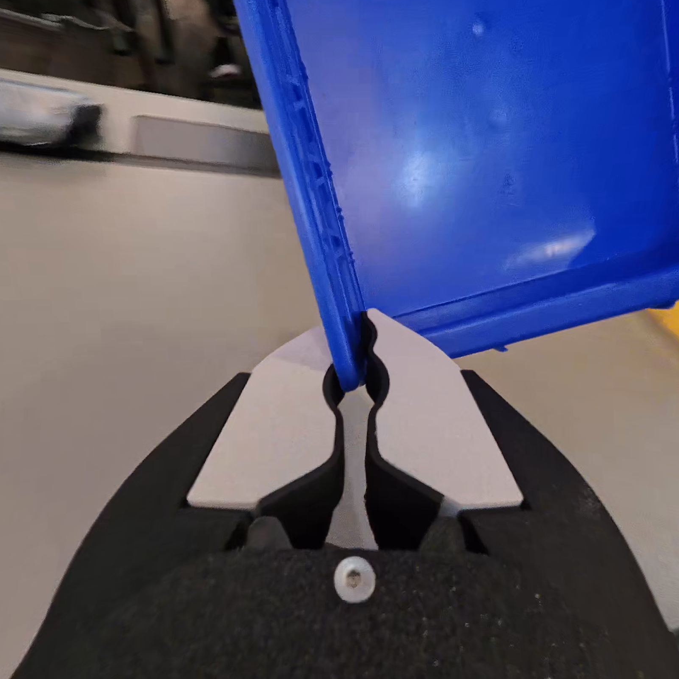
[INFO] farther from lens, the spot at pixel <181, 483> or the table at pixel <106, 331>: The table at pixel <106, 331>
[INFO] the spot at pixel <337, 546>/the spot at pixel <430, 58> farther from lens: The spot at pixel <337, 546>
[INFO] the spot at pixel <486, 520> depth (from camera): 59 millimetres
[INFO] the spot at pixel <487, 490> camera depth: 63 millimetres
[INFO] the spot at pixel <444, 146>/the spot at pixel <26, 11> farther from lens: The spot at pixel <26, 11>
[INFO] point-to-point distance the spot at pixel <26, 11>–the table at pixel <106, 331>: 2681 millimetres
[INFO] the spot at pixel <486, 520>–the spot at pixel <337, 546> distance: 239 millimetres
